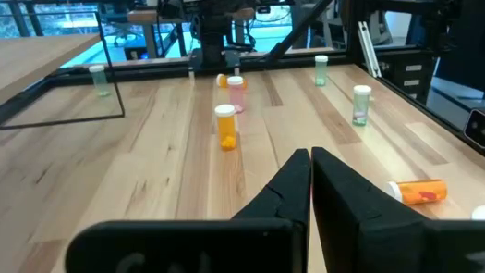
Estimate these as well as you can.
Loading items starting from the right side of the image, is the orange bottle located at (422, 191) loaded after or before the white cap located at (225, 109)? Before
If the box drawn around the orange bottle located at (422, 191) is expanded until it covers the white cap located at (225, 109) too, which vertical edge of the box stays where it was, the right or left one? Right
